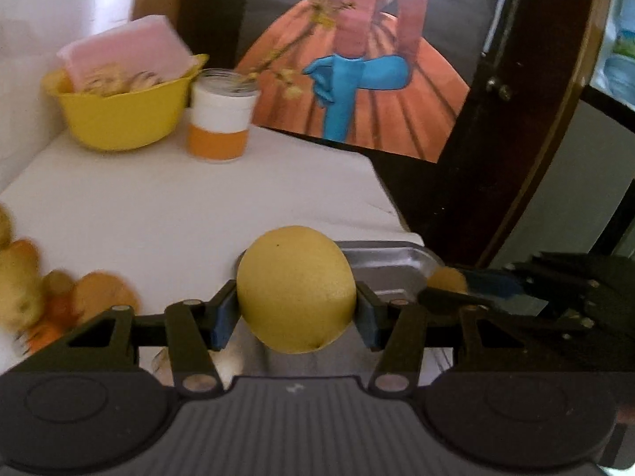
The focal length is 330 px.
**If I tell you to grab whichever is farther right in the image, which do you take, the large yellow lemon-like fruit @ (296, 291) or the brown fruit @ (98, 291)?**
the large yellow lemon-like fruit

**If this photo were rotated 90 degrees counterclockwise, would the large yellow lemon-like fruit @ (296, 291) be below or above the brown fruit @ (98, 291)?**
above

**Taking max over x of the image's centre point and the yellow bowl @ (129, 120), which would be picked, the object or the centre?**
the centre

